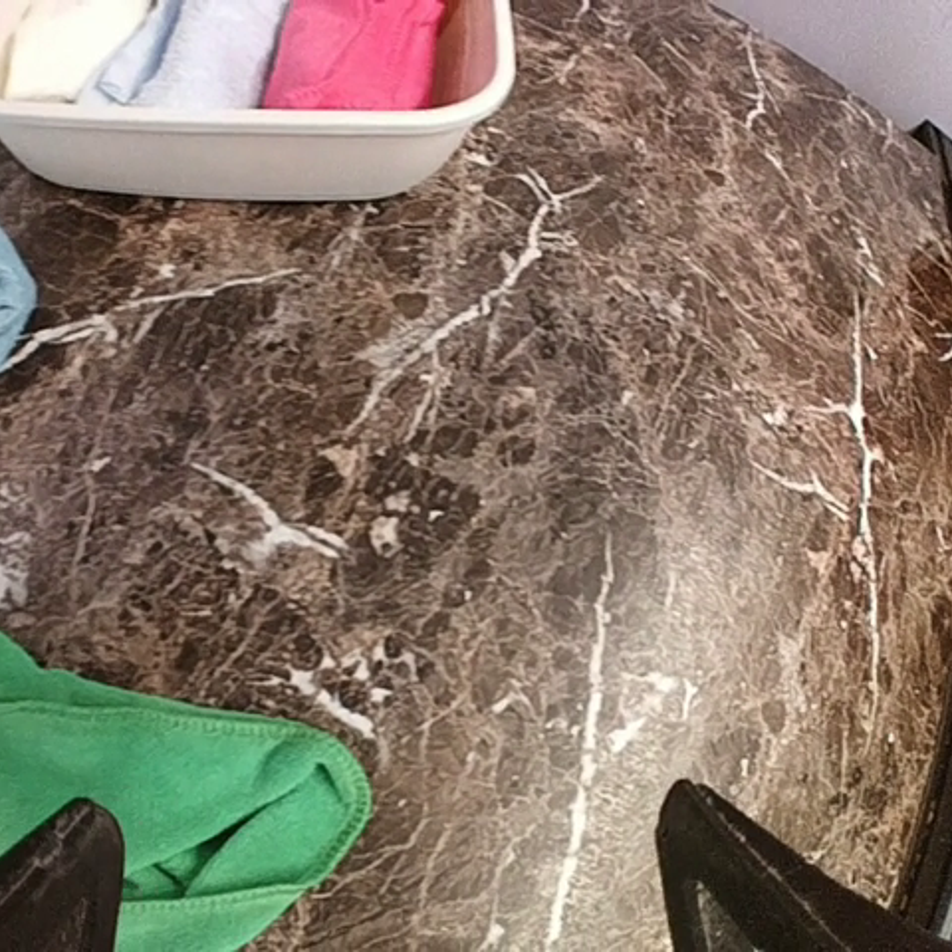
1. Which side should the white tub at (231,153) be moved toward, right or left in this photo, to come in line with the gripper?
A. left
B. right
B
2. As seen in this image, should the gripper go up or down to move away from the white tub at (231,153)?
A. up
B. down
B
